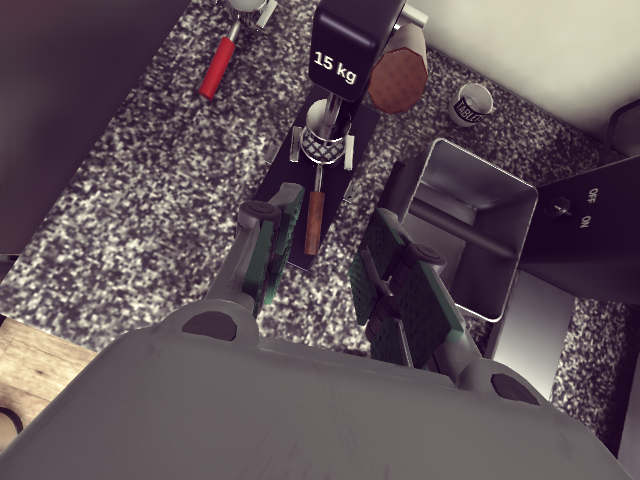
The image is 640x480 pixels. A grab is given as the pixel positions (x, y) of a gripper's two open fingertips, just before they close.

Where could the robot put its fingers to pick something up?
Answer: [[446, 96], [476, 130]]

